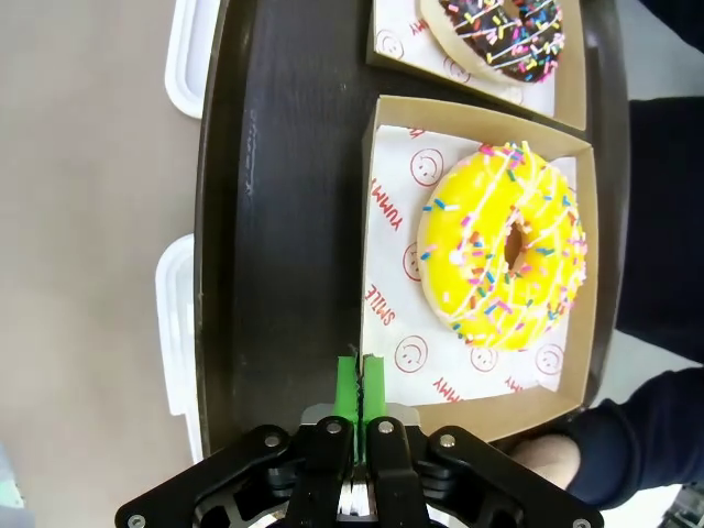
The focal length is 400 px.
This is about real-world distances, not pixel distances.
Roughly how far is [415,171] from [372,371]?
0.335ft

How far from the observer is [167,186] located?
348 mm

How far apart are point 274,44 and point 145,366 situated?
34.2 cm

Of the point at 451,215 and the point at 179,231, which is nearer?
the point at 451,215

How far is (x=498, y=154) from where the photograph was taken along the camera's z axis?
0.173 m

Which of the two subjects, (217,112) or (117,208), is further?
(117,208)

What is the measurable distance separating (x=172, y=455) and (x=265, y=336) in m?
0.331

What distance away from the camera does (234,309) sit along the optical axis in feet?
0.536

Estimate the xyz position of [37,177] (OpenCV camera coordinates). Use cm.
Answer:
(-31.4, -9.5, 30.2)

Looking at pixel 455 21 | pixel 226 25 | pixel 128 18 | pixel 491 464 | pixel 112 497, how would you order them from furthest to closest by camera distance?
1. pixel 112 497
2. pixel 128 18
3. pixel 455 21
4. pixel 226 25
5. pixel 491 464

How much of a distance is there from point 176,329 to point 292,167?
252 mm

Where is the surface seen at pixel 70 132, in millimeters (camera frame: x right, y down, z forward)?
(-277, -138, 306)

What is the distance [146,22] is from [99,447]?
0.463 meters

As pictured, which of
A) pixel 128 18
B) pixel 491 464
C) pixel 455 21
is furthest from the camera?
pixel 128 18

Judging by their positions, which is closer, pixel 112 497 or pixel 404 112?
pixel 404 112

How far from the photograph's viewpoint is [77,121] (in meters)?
0.306

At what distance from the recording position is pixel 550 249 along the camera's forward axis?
0.194m

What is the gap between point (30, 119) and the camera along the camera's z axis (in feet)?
0.941

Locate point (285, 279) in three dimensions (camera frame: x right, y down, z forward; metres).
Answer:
(-0.029, 0.003, 0.170)

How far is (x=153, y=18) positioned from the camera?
1.016 feet

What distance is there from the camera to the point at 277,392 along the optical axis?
174 millimetres

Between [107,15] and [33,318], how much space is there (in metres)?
0.324

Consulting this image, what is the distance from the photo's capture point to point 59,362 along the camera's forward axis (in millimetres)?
336
